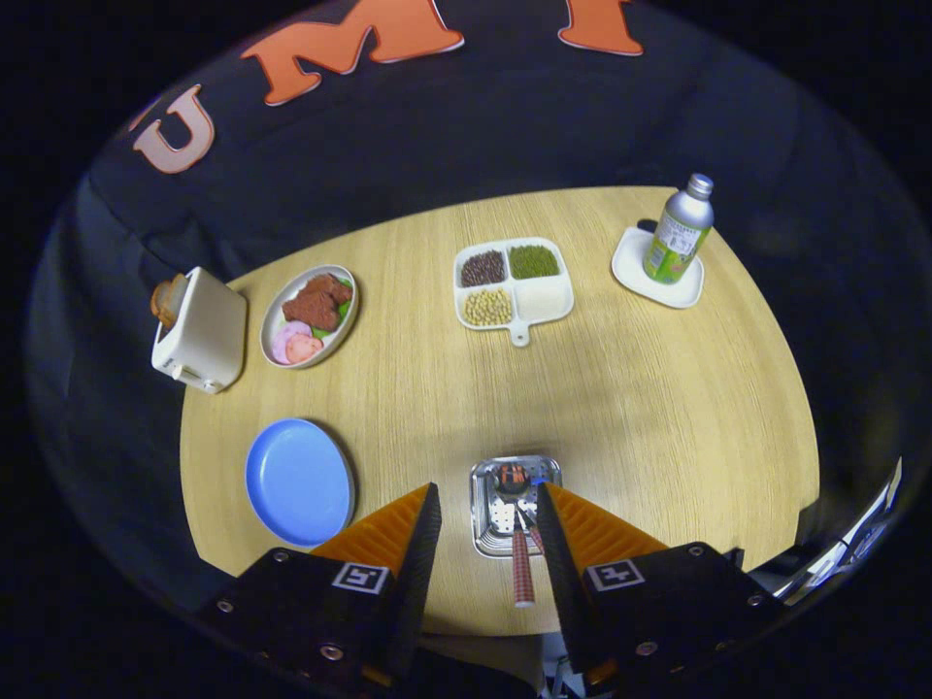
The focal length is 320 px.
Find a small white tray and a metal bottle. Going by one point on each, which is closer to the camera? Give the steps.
Small white tray: at (542, 284), depth ≈ 40.2 cm
Metal bottle: at (684, 226), depth ≈ 26.1 cm
Comparison: 26.1 < 40.2
Closer: metal bottle
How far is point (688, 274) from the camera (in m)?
0.373
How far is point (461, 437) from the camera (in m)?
0.351
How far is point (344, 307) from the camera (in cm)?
45.4
